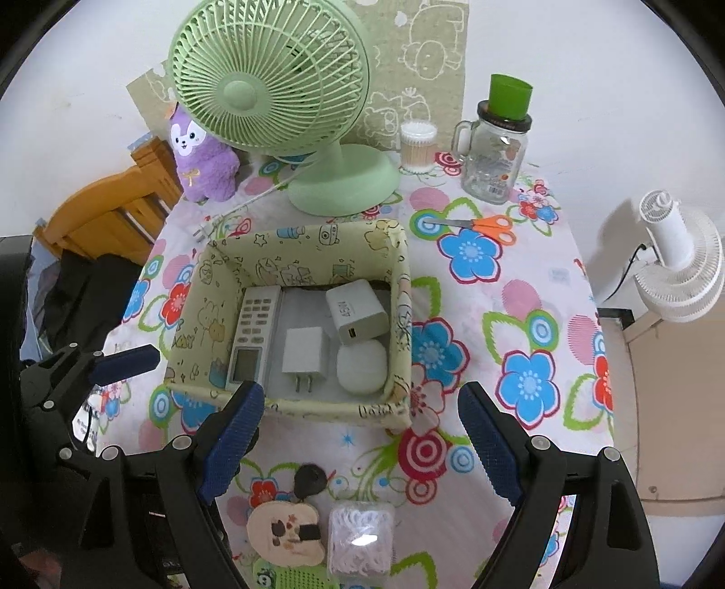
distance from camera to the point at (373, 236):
23.4 centimetres
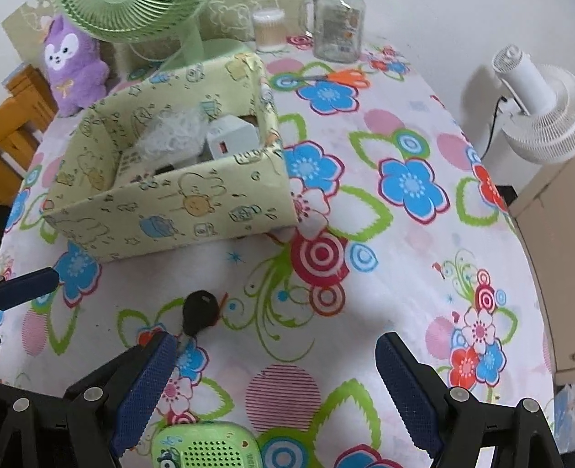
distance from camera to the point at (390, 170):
28.3 centimetres
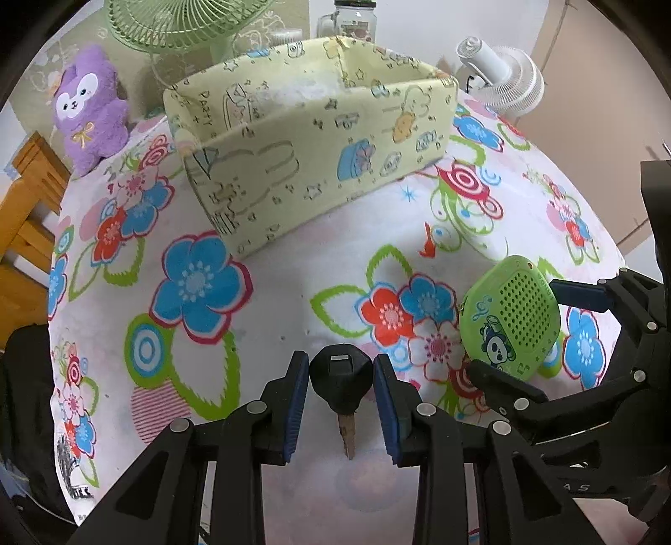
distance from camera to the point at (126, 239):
18.5 centimetres
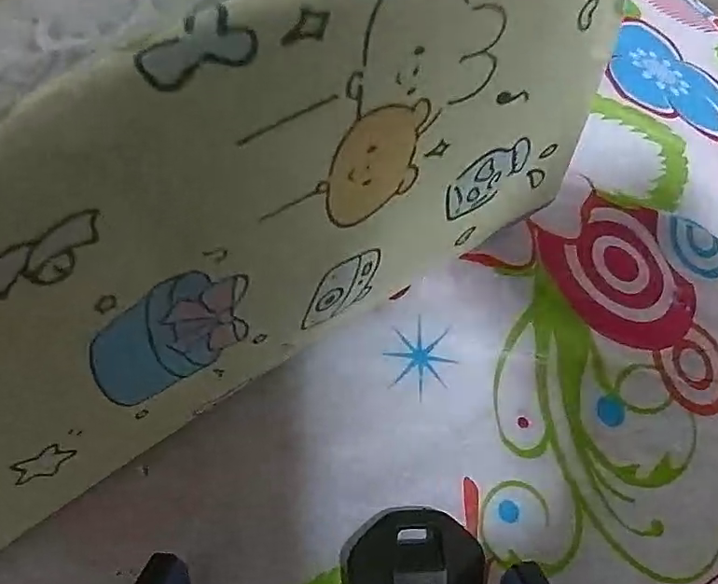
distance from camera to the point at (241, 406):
13.4 centimetres
